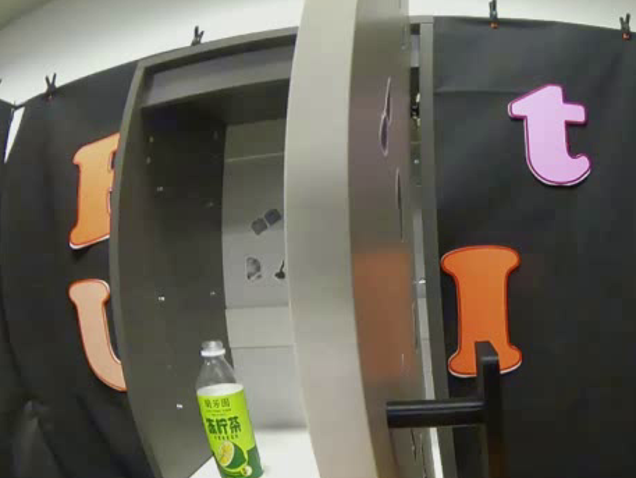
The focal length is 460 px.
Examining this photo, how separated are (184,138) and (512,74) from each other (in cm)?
82.4

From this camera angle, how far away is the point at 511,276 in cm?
92.0

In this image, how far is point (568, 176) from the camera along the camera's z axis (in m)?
0.93

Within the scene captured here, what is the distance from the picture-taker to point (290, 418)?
0.61 meters

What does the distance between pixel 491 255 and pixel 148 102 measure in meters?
0.78

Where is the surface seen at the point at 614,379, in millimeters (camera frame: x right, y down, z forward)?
(692, 382, 827)

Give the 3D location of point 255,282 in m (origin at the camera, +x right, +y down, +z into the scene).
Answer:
(-0.094, 0.068, 0.648)

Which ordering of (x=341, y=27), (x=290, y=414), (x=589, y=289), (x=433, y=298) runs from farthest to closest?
(x=589, y=289)
(x=290, y=414)
(x=433, y=298)
(x=341, y=27)

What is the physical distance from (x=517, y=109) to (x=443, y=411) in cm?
104.0

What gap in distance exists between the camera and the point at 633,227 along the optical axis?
0.88 metres

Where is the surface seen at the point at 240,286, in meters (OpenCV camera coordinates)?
(-0.118, 0.074, 0.651)

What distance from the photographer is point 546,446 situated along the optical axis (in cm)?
84.0

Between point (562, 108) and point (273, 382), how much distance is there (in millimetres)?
969

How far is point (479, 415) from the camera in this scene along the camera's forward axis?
4.47 inches

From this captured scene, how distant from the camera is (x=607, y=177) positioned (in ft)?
2.99

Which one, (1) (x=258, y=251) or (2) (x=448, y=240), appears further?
(2) (x=448, y=240)

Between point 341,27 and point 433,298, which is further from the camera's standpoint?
point 433,298

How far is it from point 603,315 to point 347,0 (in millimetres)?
1034

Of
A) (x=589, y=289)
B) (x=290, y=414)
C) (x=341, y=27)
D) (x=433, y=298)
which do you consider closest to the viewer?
(x=341, y=27)

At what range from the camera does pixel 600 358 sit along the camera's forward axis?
0.84 m

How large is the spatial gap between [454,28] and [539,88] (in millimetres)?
291

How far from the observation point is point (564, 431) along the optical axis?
0.83m

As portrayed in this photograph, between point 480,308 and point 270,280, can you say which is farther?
point 480,308
